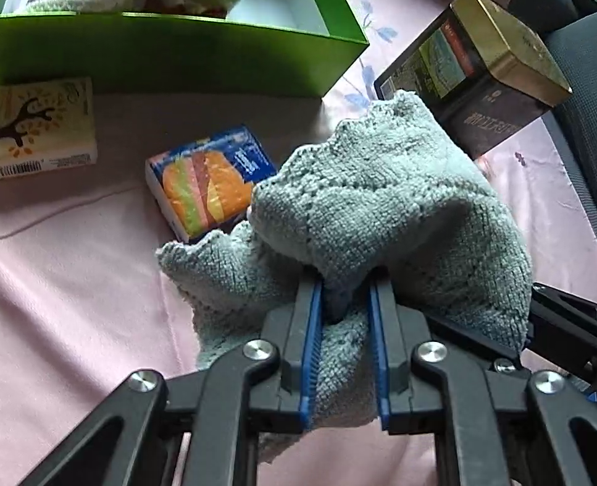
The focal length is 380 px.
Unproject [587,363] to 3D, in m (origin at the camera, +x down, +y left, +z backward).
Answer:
(0.061, -0.124, -0.127)

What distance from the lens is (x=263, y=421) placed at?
0.241ft

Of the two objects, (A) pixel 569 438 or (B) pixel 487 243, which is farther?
(B) pixel 487 243

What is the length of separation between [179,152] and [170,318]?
9.2 cm

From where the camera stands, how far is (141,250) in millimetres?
201

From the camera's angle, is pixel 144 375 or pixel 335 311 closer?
pixel 144 375

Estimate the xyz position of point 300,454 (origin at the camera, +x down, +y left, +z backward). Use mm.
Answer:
(124, 3, -197)

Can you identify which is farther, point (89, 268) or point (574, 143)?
point (574, 143)

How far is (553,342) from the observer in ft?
0.438

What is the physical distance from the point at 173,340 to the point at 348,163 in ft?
0.452

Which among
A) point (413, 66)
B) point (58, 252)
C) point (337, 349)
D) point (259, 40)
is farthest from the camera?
point (413, 66)

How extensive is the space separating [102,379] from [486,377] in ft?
0.565

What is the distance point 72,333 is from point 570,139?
3.141ft

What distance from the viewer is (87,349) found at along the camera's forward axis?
6.56 inches

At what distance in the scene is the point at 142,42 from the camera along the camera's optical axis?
0.608 feet

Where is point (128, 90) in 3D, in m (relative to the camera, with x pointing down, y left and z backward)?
(-0.097, 0.119, -0.224)

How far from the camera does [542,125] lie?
0.613 m

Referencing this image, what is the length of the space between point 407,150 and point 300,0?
28.3 centimetres

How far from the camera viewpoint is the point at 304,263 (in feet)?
0.371

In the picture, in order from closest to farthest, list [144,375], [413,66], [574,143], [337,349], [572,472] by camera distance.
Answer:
[572,472] < [144,375] < [337,349] < [413,66] < [574,143]

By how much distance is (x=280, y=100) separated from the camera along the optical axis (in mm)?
288

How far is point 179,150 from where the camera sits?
0.676 ft

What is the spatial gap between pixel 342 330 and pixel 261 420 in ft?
0.138
